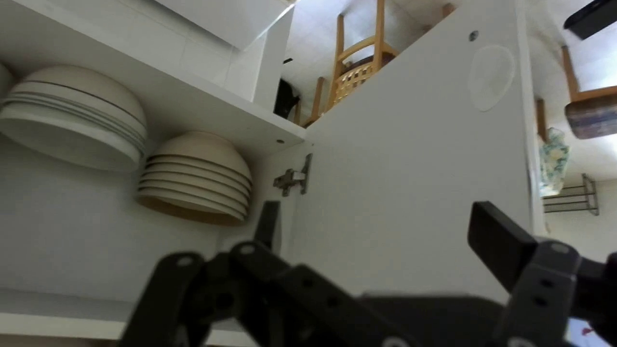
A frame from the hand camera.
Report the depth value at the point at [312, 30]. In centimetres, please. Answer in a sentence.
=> The estimated depth of the point at [312, 30] from the camera is 236.5 centimetres.
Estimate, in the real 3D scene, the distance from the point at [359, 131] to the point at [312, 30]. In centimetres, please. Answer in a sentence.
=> The point at [359, 131] and the point at [312, 30] sit about 210.2 centimetres from each other.
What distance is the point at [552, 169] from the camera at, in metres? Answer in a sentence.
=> The depth of the point at [552, 169] is 2.459 metres.
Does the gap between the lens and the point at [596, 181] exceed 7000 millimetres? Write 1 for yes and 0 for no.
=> 0
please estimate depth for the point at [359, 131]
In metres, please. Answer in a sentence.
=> The depth of the point at [359, 131] is 0.469 metres.
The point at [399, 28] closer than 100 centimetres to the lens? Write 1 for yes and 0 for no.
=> 0
